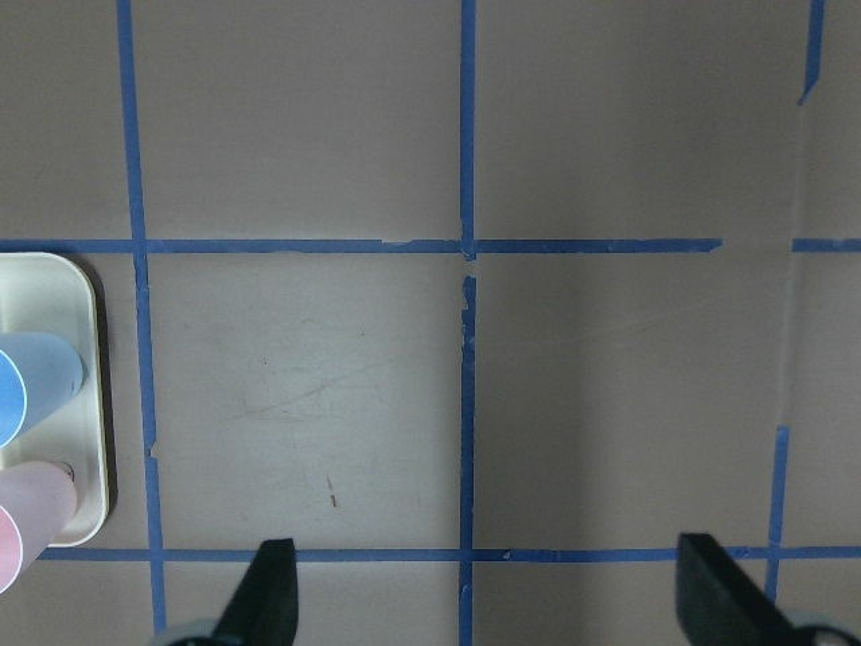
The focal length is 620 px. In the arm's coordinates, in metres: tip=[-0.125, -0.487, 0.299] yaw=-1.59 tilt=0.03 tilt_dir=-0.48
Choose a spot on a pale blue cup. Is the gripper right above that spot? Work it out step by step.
Pale blue cup: pixel (41, 366)
Going straight down, the gripper lands at: (449, 365)
Offset right in the image ~ -0.269 m
Offset up in the image ~ 0.014 m
Image right, in the arm's axes = (cos(yaw), sin(yaw)) = (cos(-1.59), sin(-1.59)) = (-0.019, -1.000)
Image up, in the arm's axes = (-sin(yaw), cos(yaw)) = (1.000, -0.019)
Move = offset right * image right + offset up * image up = -0.269 * (-0.019, -1.000) + 0.014 * (1.000, -0.019) = (0.019, 0.269) m
Target = tip + move = (-0.125, -0.487) + (0.019, 0.269) = (-0.106, -0.218) m
Distance to move = sqrt(0.019**2 + 0.269**2) = 0.270 m
Lined up (within 0.02 m)? 0.270 >= 0.02, so no
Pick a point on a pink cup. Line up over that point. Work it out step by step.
Pink cup: pixel (36, 491)
Going straight down, the gripper lands at: (449, 365)
Offset right in the image ~ -0.290 m
Offset up in the image ~ -0.076 m
Image right, in the arm's axes = (cos(yaw), sin(yaw)) = (cos(-1.59), sin(-1.59)) = (-0.019, -1.000)
Image up, in the arm's axes = (-sin(yaw), cos(yaw)) = (1.000, -0.019)
Move = offset right * image right + offset up * image up = -0.290 * (-0.019, -1.000) + (-0.076) * (1.000, -0.019) = (-0.070, 0.291) m
Target = tip + move = (-0.125, -0.487) + (-0.070, 0.291) = (-0.195, -0.196) m
Distance to move = sqrt((-0.070)**2 + 0.291**2) = 0.299 m
Lined up before moving (within 0.02 m)? 0.299 >= 0.02, so no
